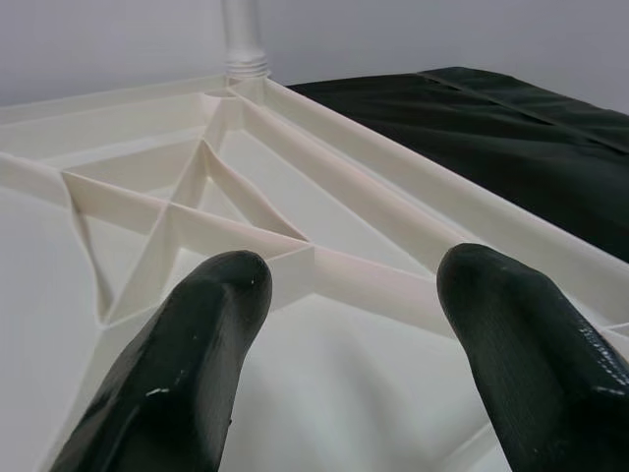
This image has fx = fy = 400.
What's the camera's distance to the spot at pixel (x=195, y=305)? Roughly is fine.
about 7cm
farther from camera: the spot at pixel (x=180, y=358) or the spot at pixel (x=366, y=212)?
the spot at pixel (x=366, y=212)
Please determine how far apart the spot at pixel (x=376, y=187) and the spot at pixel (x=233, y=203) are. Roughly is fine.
about 9cm
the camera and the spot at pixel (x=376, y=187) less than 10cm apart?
no
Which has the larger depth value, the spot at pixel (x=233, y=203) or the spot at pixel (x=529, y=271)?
the spot at pixel (x=233, y=203)
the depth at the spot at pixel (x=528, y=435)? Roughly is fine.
about 7cm
